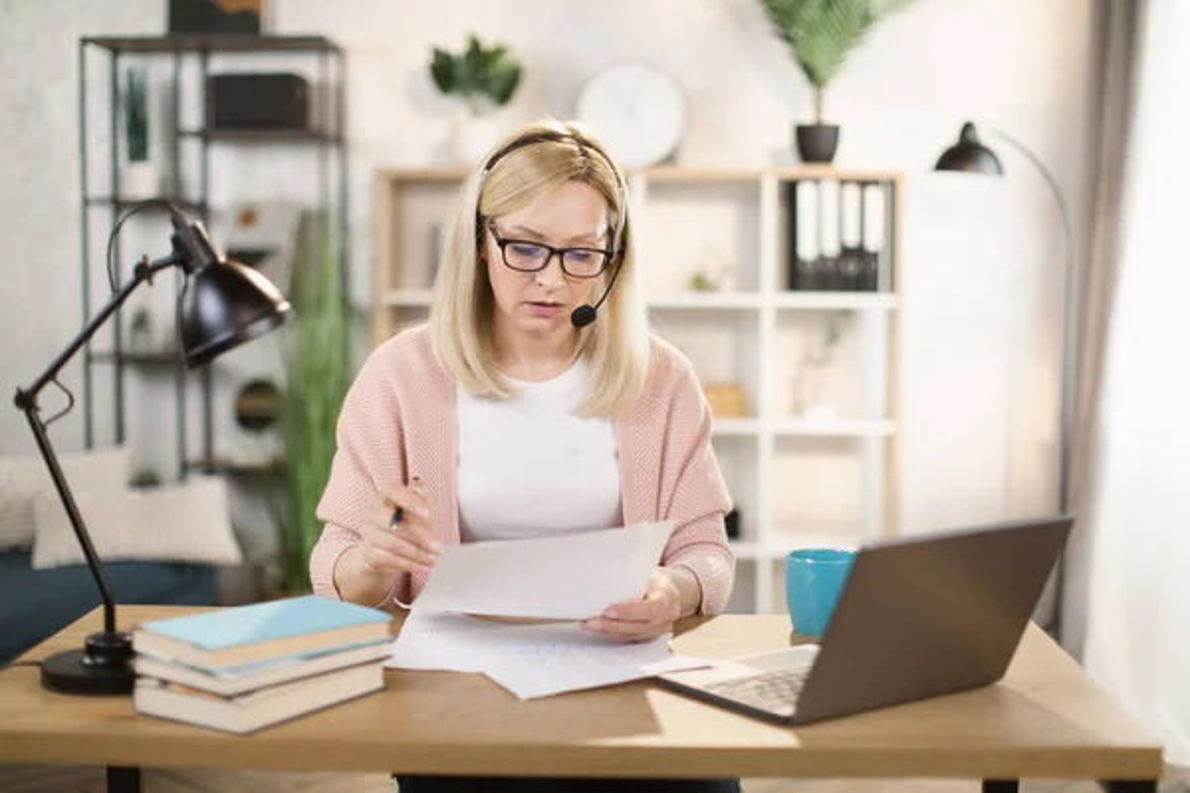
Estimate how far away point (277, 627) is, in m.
1.18
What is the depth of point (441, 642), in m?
1.41
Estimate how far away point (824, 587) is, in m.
1.48
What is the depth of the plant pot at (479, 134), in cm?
411.7
